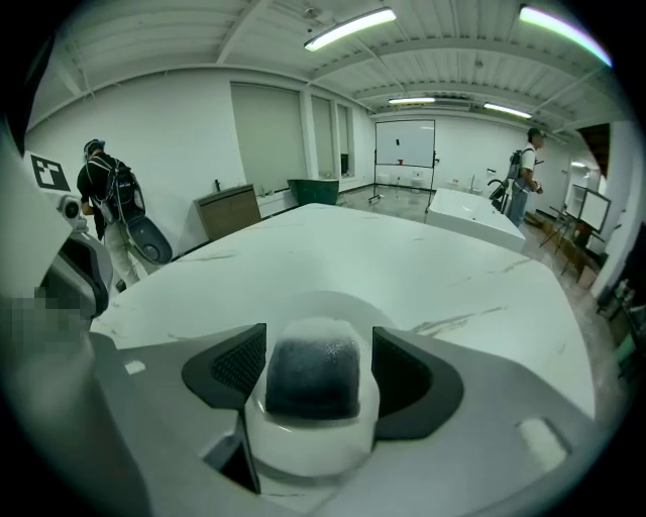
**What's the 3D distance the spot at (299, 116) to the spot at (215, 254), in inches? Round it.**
152 inches.

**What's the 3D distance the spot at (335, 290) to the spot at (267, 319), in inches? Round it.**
3 inches.

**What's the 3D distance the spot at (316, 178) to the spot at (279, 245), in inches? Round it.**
145 inches.

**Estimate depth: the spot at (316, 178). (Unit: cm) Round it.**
348 centimeters.

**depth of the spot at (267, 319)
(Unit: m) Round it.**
0.16 meters.

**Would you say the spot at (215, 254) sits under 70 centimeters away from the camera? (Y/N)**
Y.

